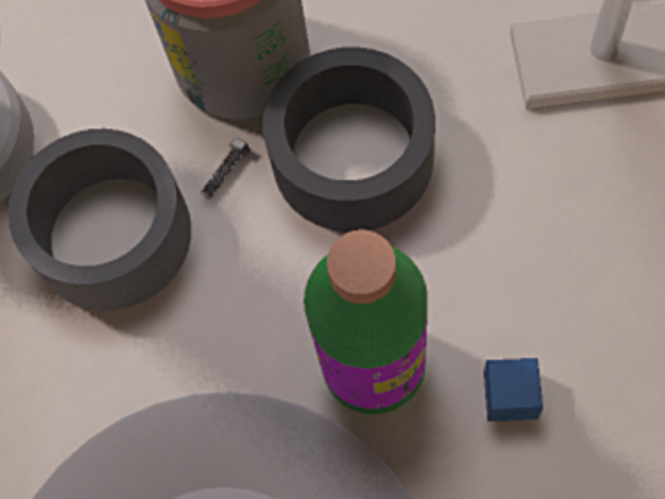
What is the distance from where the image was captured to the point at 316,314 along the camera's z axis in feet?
1.72

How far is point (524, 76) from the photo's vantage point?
687 millimetres

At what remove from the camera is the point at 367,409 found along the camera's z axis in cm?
62.1

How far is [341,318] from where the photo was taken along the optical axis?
51.0 centimetres

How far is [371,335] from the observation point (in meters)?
0.51

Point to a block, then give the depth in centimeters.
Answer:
[512,390], 60.1 centimeters

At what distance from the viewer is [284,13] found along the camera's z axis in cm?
62.5

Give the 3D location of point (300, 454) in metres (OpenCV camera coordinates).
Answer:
(-0.017, 0.113, 0.613)

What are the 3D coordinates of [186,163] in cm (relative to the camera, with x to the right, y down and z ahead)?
(-9.2, -5.4, 69.7)

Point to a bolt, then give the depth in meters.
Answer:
(226,166), 0.683 meters

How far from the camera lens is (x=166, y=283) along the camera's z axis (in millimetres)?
665

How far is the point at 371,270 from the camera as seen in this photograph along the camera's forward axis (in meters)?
0.49
